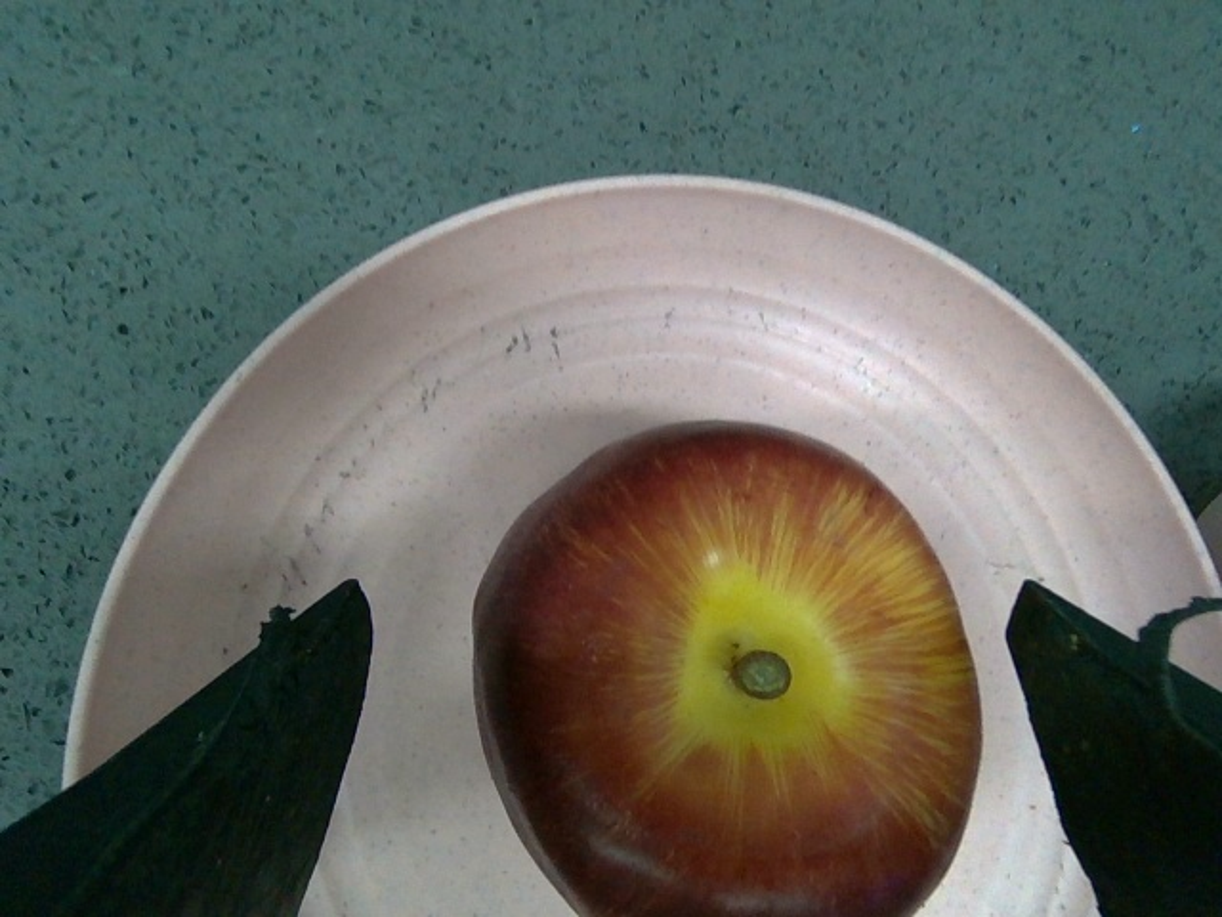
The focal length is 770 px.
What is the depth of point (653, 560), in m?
0.10
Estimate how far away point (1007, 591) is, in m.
0.17
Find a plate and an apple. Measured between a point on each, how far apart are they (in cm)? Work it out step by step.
Plate: at (562, 319), depth ≈ 16.6 cm
Apple: at (728, 702), depth ≈ 9.4 cm
Difference across the image ≈ 6.6 cm
Depth difference = 16.6 − 9.4 = 7.2 cm
Distance = √(difference across the image² + depth difference²) = √(6.6² + 7.2²) = 9.8 cm
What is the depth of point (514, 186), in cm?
19.0
